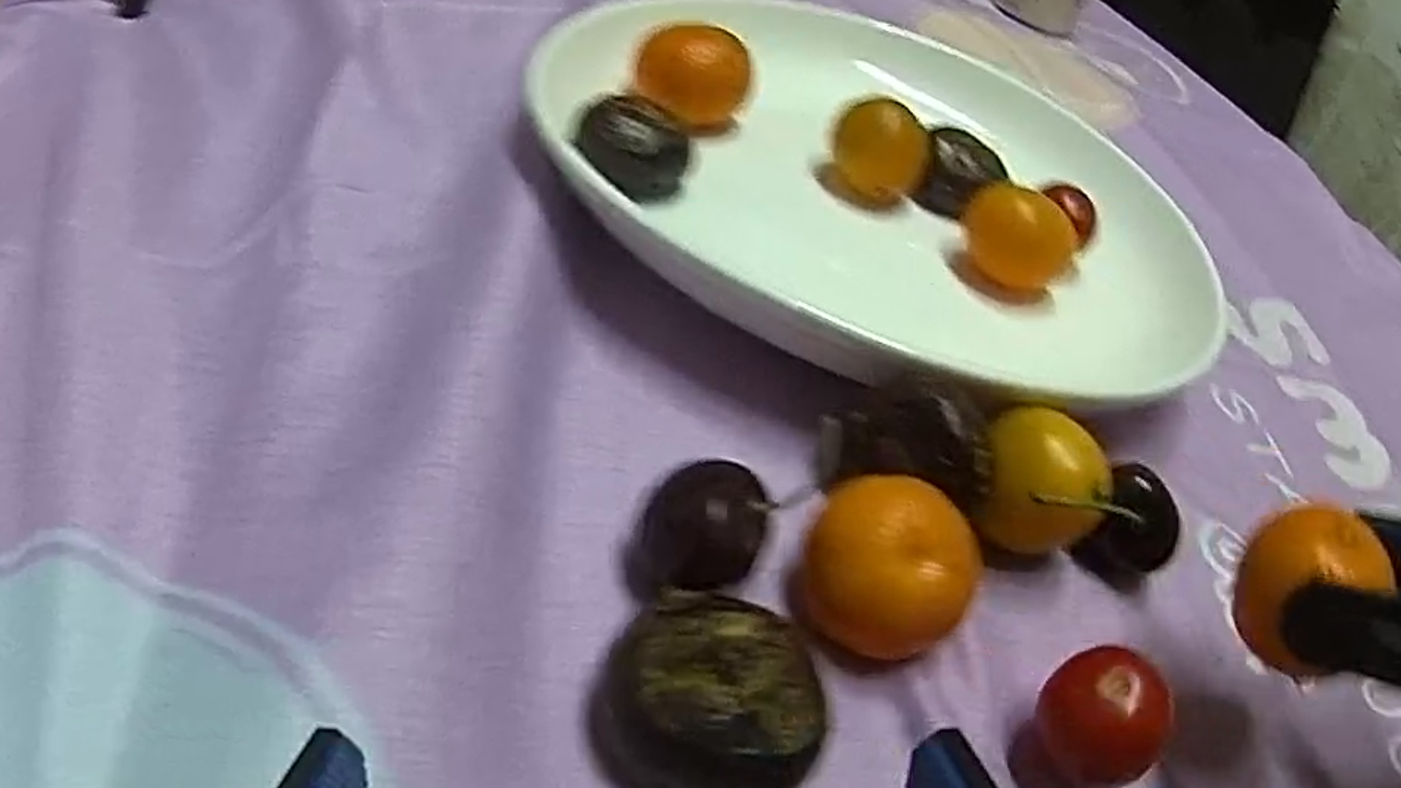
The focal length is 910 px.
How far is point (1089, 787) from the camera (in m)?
0.160
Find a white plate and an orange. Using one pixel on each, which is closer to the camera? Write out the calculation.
White plate: pixel (1161, 340), depth ≈ 26.9 cm
Orange: pixel (891, 546), depth ≈ 17.4 cm
Compare the depths: 17.4 < 26.9
Closer to the camera: orange
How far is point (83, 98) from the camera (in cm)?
30.0
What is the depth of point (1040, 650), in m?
0.197
